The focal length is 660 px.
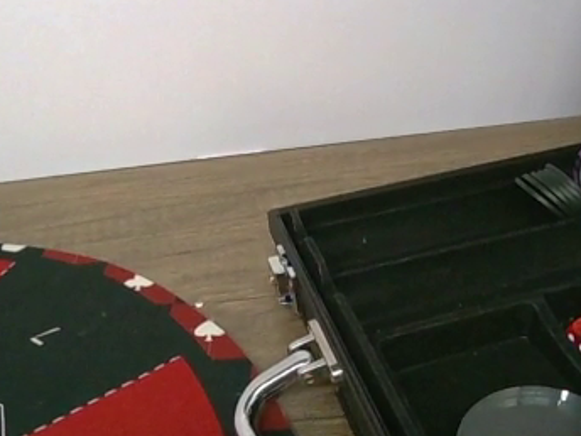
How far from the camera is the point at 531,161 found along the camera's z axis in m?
0.349

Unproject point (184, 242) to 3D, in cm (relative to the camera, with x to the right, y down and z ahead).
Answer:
(-6.0, 1.4, 37.9)

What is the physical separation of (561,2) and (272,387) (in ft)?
1.170

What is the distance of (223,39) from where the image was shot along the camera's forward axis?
17.84 inches

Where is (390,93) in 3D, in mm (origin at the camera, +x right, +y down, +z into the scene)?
(74, -91, 486)

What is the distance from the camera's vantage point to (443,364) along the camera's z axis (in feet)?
0.870

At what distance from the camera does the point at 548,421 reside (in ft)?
0.736

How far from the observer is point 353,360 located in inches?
9.46

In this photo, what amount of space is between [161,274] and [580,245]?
0.212 m

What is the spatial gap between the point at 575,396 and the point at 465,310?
0.053m

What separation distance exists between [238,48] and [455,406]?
0.984 feet

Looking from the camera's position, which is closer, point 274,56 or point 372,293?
point 372,293

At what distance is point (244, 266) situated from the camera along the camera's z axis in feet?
1.158

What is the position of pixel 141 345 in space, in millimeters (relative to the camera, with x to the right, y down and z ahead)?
(-68, 59, 302)

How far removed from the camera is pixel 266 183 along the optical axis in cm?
43.1

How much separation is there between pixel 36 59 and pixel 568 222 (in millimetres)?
353

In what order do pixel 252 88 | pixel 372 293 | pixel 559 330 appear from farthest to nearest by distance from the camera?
pixel 252 88, pixel 372 293, pixel 559 330

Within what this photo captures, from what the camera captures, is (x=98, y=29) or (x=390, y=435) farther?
(x=98, y=29)

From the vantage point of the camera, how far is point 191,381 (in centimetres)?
27.8

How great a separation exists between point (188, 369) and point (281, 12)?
263 millimetres

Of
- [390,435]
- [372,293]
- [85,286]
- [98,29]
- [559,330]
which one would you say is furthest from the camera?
[98,29]

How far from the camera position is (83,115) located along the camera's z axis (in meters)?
0.476

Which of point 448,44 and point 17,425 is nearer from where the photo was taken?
point 17,425
